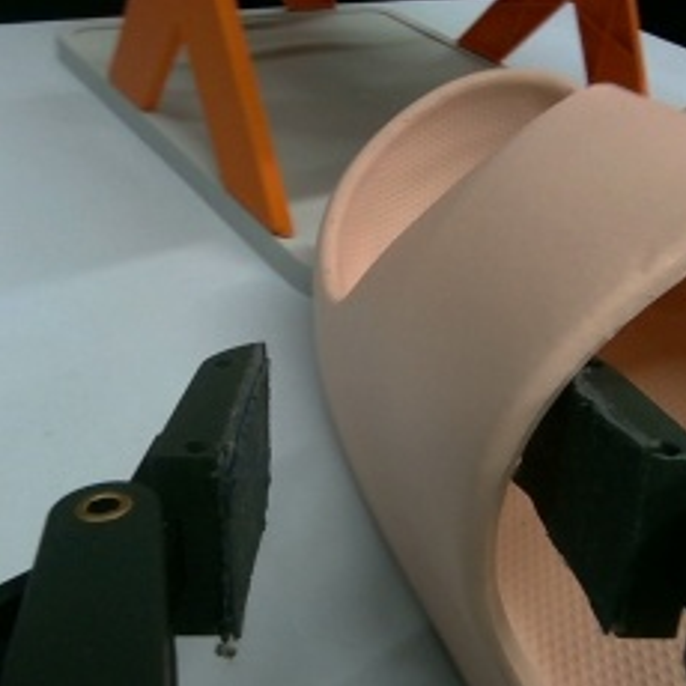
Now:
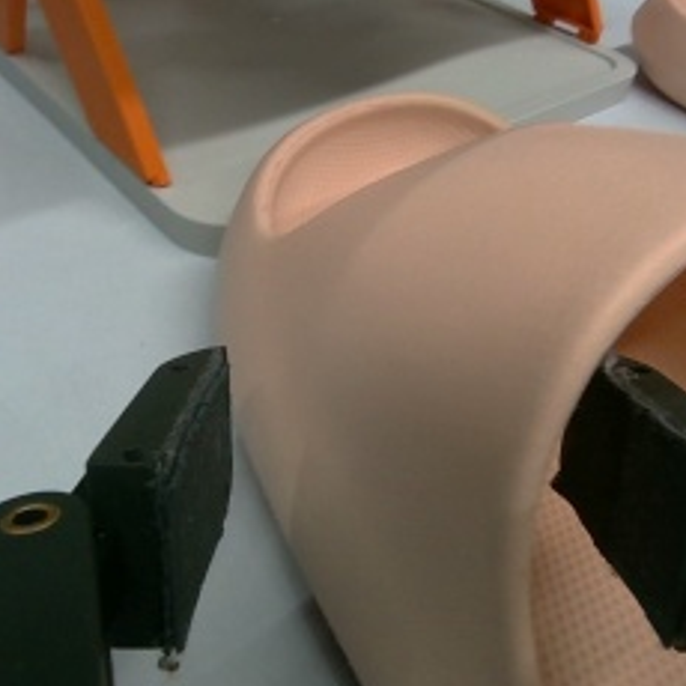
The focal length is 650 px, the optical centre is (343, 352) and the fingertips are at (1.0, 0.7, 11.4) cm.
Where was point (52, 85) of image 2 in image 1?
[183, 140]
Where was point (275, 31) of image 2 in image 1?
[367, 105]
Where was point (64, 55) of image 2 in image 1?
[206, 114]
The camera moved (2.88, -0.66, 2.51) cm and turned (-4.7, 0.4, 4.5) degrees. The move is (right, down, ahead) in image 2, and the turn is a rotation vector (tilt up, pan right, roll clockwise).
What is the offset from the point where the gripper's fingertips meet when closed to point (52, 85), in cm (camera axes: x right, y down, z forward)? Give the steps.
Same point in image 1: (183, 140)
Lens distortion: small
With the camera's turn undone = (183, 140) rotated by (4.7, -0.4, -4.5) degrees = (154, 93)
Disparity in x = 154 - 52 = 102 px
Pixels from centre = 154 - 343 = -189 px
Depth = (focal length · move right - pixels from centre · move ahead) / disparity = (650 · 2.88 - (-189) · 2.51) / 102 = (1872 - (-474.39)) / 102 = 2346.39 / 102 = 23.0 cm
Right of the camera = (x - centre x) · depth / focal length = (52 - 343) · 23.0 / 650 = -10.3 cm
Down from the camera = (y - centre y) · depth / focal length = (85 - 352) · 23.0 / 650 = -9.4 cm
From the fingertips = (right, down, depth) - fingertips = (-10.3, -9.4, 23.0) - (1.0, 0.7, 11.4) = (-11.3, -10.1, 11.6) cm
Between the fingers? no
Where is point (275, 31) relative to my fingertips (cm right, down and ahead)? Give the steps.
Same point in image 1: (367, 105)
Lens distortion: small
With the camera's turn undone = (367, 105) rotated by (4.7, -0.4, -4.5) degrees = (341, 41)
Disparity in x = 341 - 275 = 66 px
Pixels from centre = 341 - 343 = -2 px
Depth = (focal length · move right - pixels from centre · move ahead) / disparity = (650 · 2.88 - (-2) · 2.51) / 66 = (1872 - (-5.02)) / 66 = 1877.02 / 66 = 28.4 cm
Right of the camera = (x - centre x) · depth / focal length = (275 - 343) · 28.4 / 650 = -3.0 cm
Down from the camera = (y - centre y) · depth / focal length = (31 - 352) · 28.4 / 650 = -14.0 cm
From the fingertips = (right, down, depth) - fingertips = (-3.0, -14.0, 28.4) - (1.0, 0.7, 11.4) = (-4.0, -14.7, 17.0) cm
Between the fingers? no
